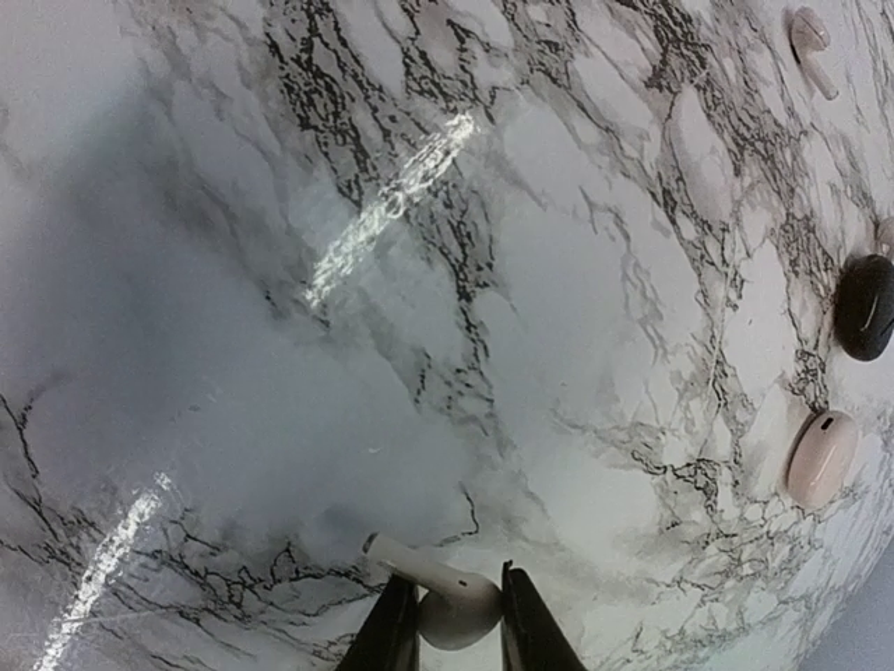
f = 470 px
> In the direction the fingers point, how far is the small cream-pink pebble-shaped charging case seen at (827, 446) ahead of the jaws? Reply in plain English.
The along-axis distance from the fingertips to the small cream-pink pebble-shaped charging case seen at (827, 446) works out to 66 millimetres.
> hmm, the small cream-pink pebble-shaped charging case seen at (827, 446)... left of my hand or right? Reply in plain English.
Relative to my fingers, the small cream-pink pebble-shaped charging case seen at (827, 446) is on my right.
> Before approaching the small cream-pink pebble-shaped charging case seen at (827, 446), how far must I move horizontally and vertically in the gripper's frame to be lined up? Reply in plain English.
To line the gripper up with the small cream-pink pebble-shaped charging case seen at (827, 446) in its own frame, it should move 163 millimetres to the right and 21 millimetres down.
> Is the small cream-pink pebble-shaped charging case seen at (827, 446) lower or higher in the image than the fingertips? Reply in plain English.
In the image, the small cream-pink pebble-shaped charging case seen at (827, 446) appears higher than the fingertips.
